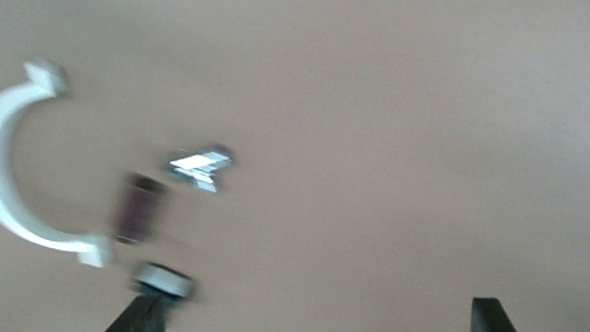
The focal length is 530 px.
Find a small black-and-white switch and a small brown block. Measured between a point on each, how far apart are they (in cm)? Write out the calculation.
Small black-and-white switch: at (164, 281), depth: about 51.5 cm
Small brown block: at (140, 208), depth: about 50.4 cm
Offset in the image plane: about 7.6 cm
Depth offset = 51.5 - 50.4 = 1.1 cm
Total distance = sqrt(offset in the image plane^2 + depth offset^2) = sqrt(7.6^2 + 1.1^2) = 7.7 cm
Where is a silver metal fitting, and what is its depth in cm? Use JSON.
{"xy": [200, 167], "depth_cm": 49.3}
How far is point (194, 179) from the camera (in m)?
0.498
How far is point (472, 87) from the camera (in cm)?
48.8
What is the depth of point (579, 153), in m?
0.498
